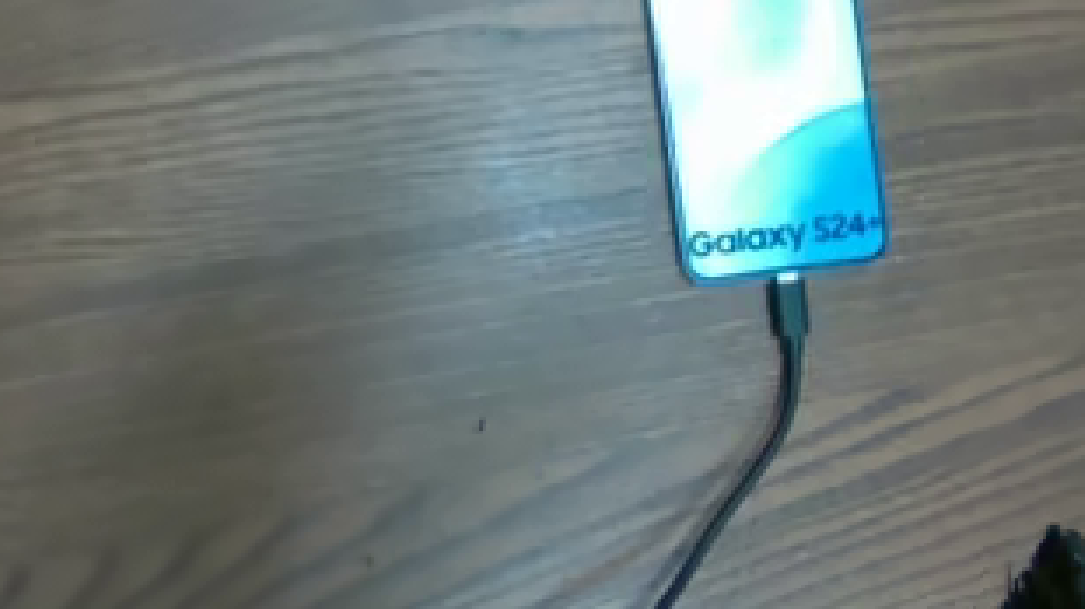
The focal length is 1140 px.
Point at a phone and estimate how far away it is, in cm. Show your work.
Position in the image: (764, 57)
Edges: (655, 68), (864, 40)
Size in the image = √((864 - 655)² + (68 - 40)²) = 211 px
True size ≈ 7.7 cm
Distance from the camera = focal length · true size / size in the image = 1140 · 7.7 / 211 = 41.6 cm
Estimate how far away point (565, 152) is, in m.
0.411
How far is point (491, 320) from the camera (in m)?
0.408
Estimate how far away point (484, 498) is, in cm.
40.6
